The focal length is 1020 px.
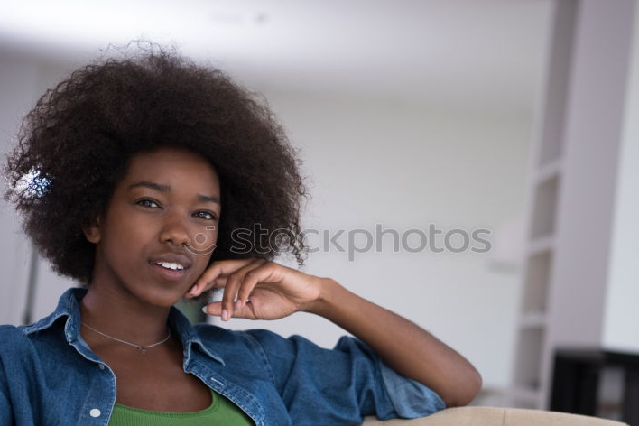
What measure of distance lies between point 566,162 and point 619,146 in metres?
0.60

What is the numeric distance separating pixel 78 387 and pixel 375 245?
19.9ft

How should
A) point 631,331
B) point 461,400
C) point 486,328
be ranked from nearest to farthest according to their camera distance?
point 461,400, point 631,331, point 486,328

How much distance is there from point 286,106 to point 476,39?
2165 mm

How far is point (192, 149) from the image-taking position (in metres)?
1.70

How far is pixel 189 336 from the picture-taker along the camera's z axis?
5.38 feet

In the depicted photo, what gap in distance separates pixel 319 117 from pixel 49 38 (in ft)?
6.68

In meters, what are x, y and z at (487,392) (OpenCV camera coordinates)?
(0.97, 1.03, 5.84)

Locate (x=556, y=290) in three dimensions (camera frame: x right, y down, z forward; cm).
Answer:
(103, 33, 440)

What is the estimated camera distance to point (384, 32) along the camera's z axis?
241 inches

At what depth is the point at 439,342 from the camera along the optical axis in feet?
5.61

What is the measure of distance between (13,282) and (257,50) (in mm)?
2535

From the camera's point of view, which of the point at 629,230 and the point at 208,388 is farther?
the point at 629,230

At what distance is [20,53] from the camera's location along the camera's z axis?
24.7 feet

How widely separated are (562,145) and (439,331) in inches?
112

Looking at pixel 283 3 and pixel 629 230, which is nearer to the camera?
pixel 629 230

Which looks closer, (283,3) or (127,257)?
(127,257)

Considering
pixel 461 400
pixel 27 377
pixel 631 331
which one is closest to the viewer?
pixel 27 377

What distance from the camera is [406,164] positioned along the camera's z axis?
7726 millimetres

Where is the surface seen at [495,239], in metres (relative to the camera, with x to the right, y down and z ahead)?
(1.25, 0.19, 7.28)

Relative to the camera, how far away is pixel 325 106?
7.79 metres

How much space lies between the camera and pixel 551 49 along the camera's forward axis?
5033 mm

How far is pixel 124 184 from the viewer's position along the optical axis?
163 centimetres
